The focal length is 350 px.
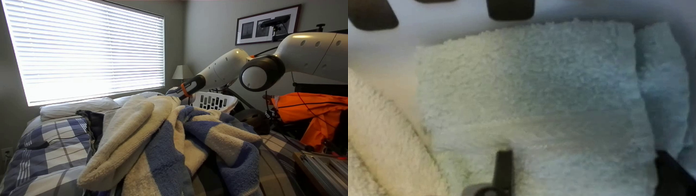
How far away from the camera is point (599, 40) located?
15.0cm

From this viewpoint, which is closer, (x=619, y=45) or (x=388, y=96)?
(x=619, y=45)

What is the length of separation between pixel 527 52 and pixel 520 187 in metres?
0.06

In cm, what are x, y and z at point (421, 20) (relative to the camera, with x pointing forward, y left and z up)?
(16.4, 4.6, 3.5)

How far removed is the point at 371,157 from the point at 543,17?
0.326 feet

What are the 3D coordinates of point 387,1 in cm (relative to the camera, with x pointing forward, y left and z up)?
(15.3, 5.7, 4.1)

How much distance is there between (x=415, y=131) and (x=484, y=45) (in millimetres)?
56

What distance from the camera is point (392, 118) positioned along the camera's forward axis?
0.17 meters

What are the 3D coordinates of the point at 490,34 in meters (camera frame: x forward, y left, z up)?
(0.164, 0.014, 0.028)

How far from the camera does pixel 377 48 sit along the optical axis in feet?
0.58

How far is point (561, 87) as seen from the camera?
0.496 feet

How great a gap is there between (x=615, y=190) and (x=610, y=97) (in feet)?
0.13

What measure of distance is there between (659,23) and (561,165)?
2.86 inches

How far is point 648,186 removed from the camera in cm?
14.8

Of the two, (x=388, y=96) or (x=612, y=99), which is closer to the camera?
(x=612, y=99)

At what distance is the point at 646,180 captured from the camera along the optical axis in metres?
0.15

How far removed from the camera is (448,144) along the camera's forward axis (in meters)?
0.16

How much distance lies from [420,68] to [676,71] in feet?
0.38

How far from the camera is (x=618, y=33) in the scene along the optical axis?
151mm

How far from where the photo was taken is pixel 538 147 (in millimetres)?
151
